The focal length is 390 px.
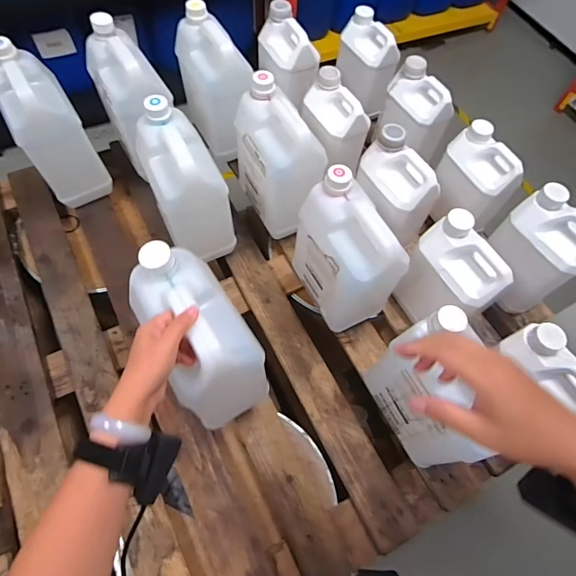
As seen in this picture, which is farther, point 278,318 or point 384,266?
point 278,318

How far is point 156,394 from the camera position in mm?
417

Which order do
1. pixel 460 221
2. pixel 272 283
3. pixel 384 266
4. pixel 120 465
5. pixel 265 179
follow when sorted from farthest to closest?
1. pixel 272 283
2. pixel 265 179
3. pixel 460 221
4. pixel 384 266
5. pixel 120 465

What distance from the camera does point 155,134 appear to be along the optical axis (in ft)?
2.239

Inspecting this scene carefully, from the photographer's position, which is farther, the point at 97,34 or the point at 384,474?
the point at 97,34

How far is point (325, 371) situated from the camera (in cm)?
78.6

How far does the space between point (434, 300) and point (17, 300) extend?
2.801 feet

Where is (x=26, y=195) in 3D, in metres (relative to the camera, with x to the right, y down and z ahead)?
(-0.633, -0.224, 0.947)

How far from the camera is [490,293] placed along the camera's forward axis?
63.2cm

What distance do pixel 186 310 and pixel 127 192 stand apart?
0.692 meters

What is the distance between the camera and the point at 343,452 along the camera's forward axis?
720 millimetres

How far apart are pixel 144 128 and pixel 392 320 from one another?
0.626m

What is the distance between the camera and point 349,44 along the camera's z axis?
0.986 metres

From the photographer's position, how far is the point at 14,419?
725mm

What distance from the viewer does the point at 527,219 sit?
2.353 feet

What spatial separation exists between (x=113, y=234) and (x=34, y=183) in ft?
0.765

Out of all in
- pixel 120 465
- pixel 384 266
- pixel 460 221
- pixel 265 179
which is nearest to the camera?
pixel 120 465

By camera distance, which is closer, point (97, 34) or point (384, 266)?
point (384, 266)

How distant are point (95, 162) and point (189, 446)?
633mm

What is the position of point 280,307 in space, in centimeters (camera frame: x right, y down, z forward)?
(-1.5, 4.2, 84.1)

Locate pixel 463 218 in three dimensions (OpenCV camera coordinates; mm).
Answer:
(292, -116, 650)

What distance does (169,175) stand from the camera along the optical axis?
2.206 feet

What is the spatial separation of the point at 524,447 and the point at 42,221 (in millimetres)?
1028
